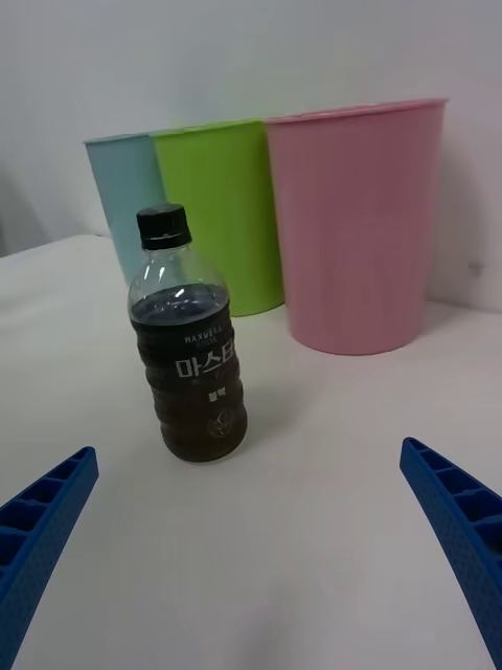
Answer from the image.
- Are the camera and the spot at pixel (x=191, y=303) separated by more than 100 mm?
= Yes
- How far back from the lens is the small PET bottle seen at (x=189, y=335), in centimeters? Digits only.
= 25.8
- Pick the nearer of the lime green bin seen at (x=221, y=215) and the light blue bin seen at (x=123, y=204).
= lime green bin
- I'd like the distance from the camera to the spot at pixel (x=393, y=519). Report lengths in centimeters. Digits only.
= 25.4
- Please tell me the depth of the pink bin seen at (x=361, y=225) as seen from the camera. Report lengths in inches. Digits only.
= 14.1
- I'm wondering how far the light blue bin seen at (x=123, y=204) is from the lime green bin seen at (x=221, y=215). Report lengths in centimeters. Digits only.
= 19.2
